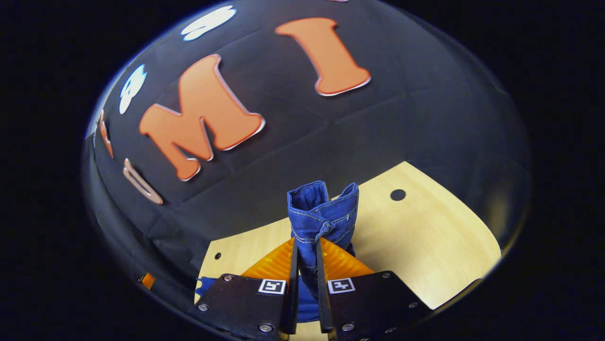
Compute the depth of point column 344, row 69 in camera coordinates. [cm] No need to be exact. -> 31 centimeters.
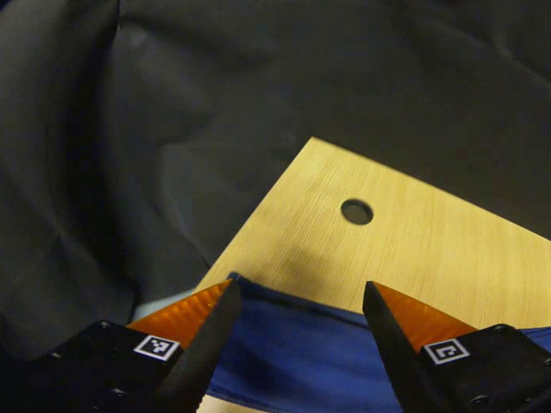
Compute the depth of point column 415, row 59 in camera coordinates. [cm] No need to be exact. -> 25 centimeters.
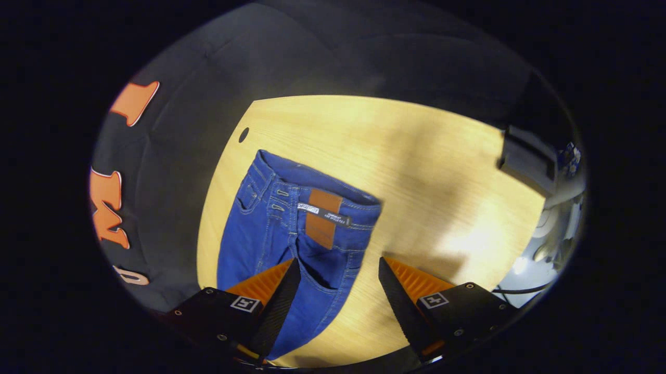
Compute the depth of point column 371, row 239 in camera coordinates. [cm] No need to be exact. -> 17 centimeters.
